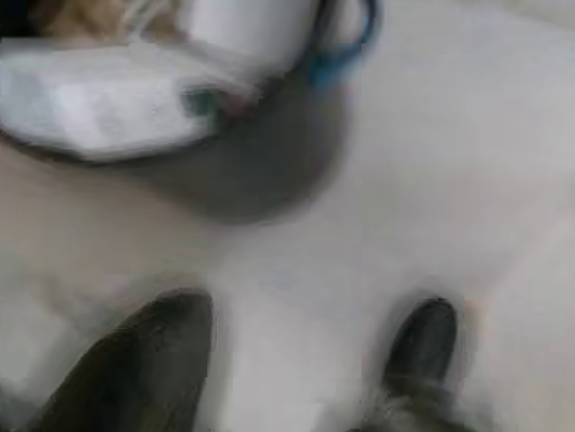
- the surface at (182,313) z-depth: 9.2 centimeters
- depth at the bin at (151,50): 53.2 centimeters
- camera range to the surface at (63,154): 42.0 centimeters
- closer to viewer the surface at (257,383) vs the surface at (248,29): The surface at (248,29)
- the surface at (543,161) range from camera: 61.4 centimeters
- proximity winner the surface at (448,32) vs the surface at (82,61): The surface at (82,61)
